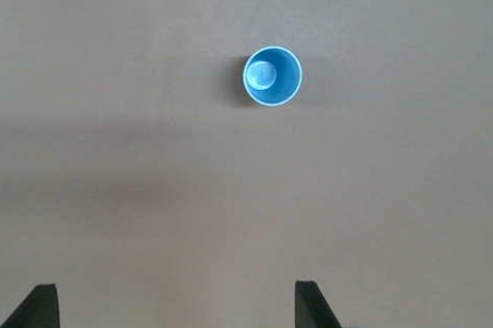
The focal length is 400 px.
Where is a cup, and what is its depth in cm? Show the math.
Location: (273, 69)
Endpoints: (272, 47), (272, 106)
Size in pixels = 106 - 47 = 59 px
Real size ≈ 8.6 cm
Depth = focal length · real size / size in pixels = 400 · 8.6 / 59 = 58.3 cm
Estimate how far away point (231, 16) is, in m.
0.62
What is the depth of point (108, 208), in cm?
68.5
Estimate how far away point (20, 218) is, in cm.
69.0
